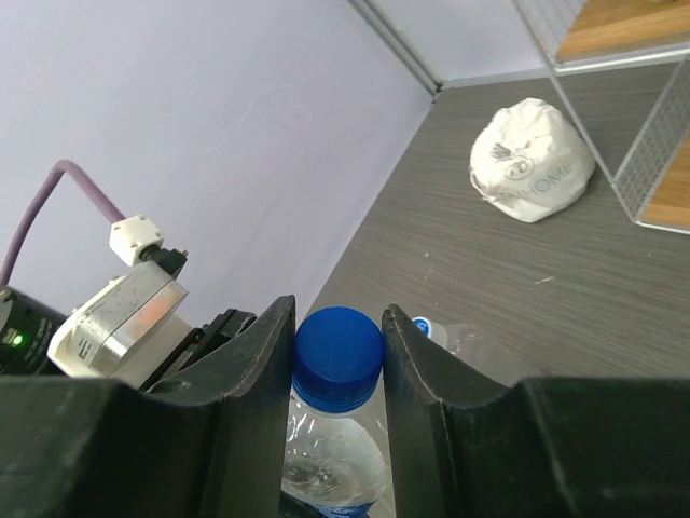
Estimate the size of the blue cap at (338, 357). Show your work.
Physical size ≈ 3.3 cm
Edge pixels: (335, 413), (342, 307)
Size in the image = √((342 - 335)² + (413 - 307)²) = 106 px
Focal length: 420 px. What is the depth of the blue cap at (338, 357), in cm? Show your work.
Depth = focal length · physical size / size in the image = 420 · 3.3 / 106 = 13.1 cm
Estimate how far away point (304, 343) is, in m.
0.130
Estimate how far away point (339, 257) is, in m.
0.907
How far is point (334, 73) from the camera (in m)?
0.834
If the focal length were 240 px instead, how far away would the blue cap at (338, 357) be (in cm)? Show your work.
Depth = focal length · physical size / size in the image = 240 · 3.3 / 106 = 7.5 cm
